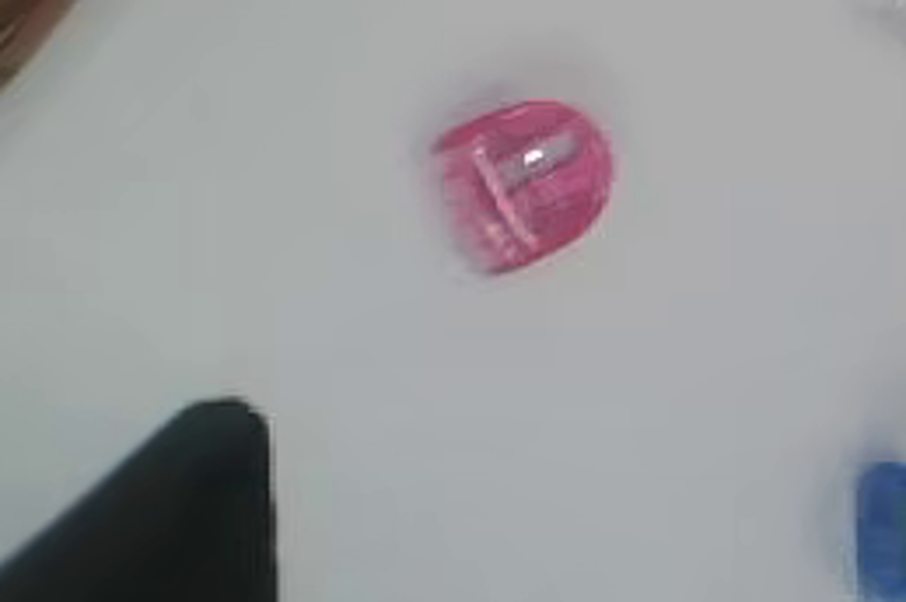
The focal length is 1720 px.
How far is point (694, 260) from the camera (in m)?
0.440
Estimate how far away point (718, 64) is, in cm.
45.0
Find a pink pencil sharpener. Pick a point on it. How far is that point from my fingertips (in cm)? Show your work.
Where the fingertips would meet: at (703, 523), depth: about 12.0 cm
Pink pencil sharpener: at (522, 169), depth: about 40.6 cm
Ahead = object depth - fingertip depth = 40.6 - 12.0 = 28.6 cm
Right of the fingertips: about -3.7 cm
Down from the fingertips: about -0.8 cm
Straight-line distance = sqrt(ahead^2 + right^2 + down^2) = sqrt(28.6^2 + (-3.7)^2 + (-0.8)^2) = 28.8 cm
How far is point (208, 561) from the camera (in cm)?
10.3
